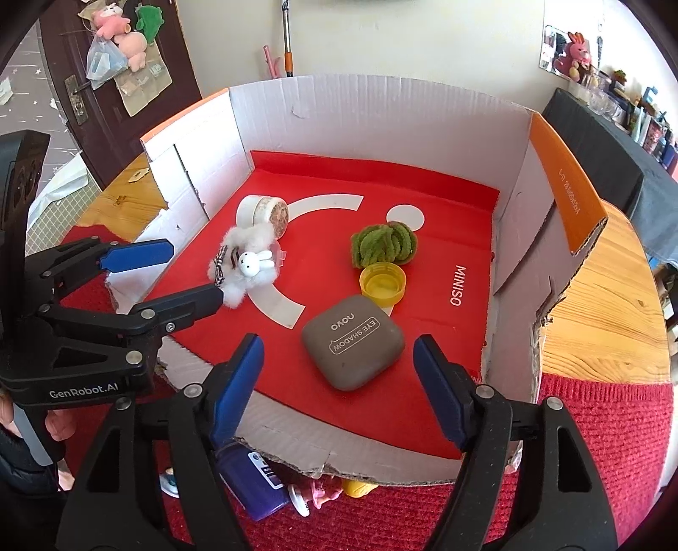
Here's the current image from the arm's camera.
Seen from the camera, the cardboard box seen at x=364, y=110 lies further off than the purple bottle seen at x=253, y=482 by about 9.7 cm.
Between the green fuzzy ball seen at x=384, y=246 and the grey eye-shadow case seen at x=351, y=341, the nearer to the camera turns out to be the grey eye-shadow case.
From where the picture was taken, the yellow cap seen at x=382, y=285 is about 17.2 cm away.
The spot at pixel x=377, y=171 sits 22.9 cm from the camera.
